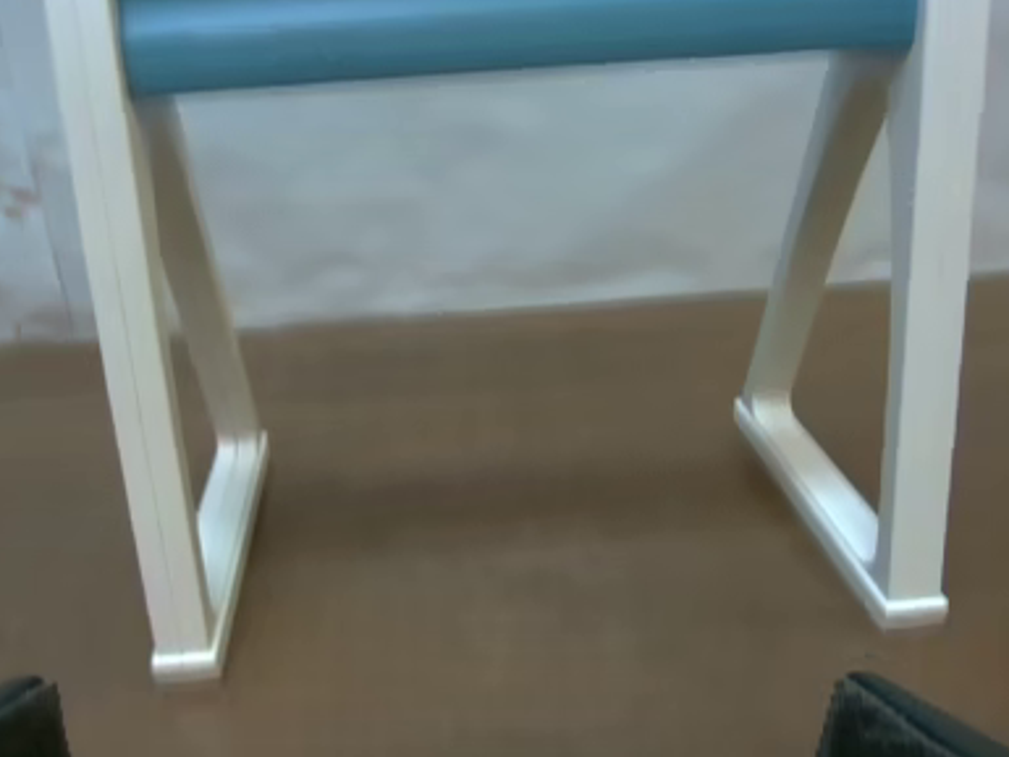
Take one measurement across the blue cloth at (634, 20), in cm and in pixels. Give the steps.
Real span ≈ 25.6 cm
Opposite edges: (121, 20), (915, 20)
Span in the image = 915 - 121 = 794 px
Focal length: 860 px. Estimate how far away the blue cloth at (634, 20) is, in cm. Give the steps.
Depth = focal length · real span / span in the image = 860 · 25.6 / 794 = 27.7 cm
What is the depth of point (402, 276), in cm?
62.1
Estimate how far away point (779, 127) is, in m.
0.588
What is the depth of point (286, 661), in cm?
34.2
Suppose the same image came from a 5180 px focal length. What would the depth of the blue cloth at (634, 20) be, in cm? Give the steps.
Depth = focal length · real span / span in the image = 5180 · 25.6 / 794 = 167.0 cm
